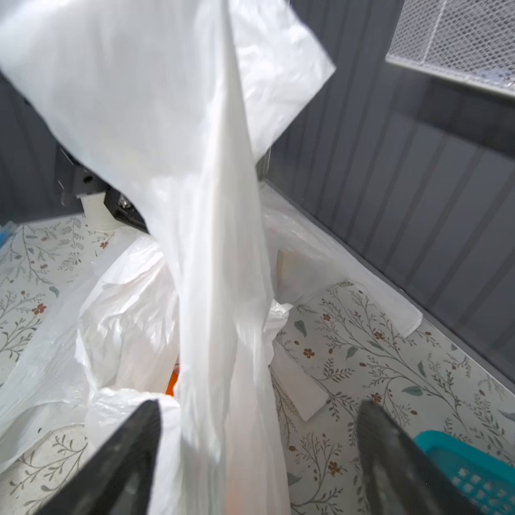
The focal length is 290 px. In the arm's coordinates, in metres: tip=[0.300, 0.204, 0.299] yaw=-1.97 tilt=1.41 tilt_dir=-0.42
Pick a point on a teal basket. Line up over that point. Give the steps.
Teal basket: pixel (496, 487)
Spot straight below the gripper: below the picture
Gap right in the picture: about 0.241 m
Gap up in the picture: about 0.051 m
Picture right, in the arm's axes = (cos(yaw), sin(yaw)) = (cos(-1.97), sin(-1.97)) = (-0.389, -0.921)
Picture up, in the arm's axes = (-sin(yaw), cos(yaw)) = (0.921, -0.389)
Move = gap right * picture right + gap up * picture up = 0.241 * (-0.389, -0.921) + 0.051 * (0.921, -0.389) = (-0.047, -0.242) m
New position = tip + move = (0.300, 0.204) + (-0.047, -0.242) = (0.253, -0.038) m
Length of the move = sqrt((-0.047)^2 + (-0.242)^2) = 0.247 m
Lined up to begin with (within 0.02 m)? 0.247 >= 0.02, so no
